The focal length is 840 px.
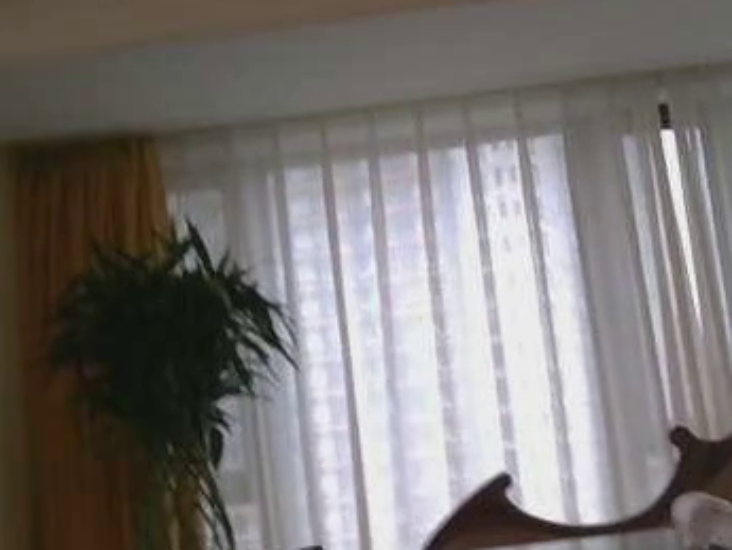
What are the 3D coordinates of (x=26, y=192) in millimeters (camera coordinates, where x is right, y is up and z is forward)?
(-1247, 296, 3340)

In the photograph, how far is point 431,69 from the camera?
2.896m

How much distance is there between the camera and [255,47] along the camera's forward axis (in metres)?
2.630

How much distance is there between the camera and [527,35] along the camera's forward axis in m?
2.677

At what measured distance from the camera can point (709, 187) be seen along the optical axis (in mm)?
3134

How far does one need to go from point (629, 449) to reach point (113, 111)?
216.1 centimetres

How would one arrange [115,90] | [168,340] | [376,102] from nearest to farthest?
[168,340]
[115,90]
[376,102]

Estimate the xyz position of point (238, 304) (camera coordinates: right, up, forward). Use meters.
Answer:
(-0.379, -0.095, 2.619)

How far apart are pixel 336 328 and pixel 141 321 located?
0.945 m

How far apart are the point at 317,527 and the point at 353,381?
0.557m

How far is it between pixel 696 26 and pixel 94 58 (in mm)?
1857

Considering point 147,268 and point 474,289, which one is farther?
point 474,289

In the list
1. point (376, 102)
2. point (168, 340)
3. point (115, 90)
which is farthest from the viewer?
point (376, 102)

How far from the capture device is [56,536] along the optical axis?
3.036m

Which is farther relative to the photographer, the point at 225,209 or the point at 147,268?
the point at 225,209

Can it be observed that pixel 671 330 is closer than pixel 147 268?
No

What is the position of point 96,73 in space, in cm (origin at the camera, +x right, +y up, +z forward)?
(-79.9, 59.7, 271.9)

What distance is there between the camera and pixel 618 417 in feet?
9.776

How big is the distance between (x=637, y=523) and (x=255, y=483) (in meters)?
1.480

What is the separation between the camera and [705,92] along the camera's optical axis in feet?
10.557

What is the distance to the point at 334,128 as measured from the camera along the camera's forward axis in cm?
339.0

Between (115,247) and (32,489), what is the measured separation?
920 mm

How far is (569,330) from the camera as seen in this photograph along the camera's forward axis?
3076 millimetres
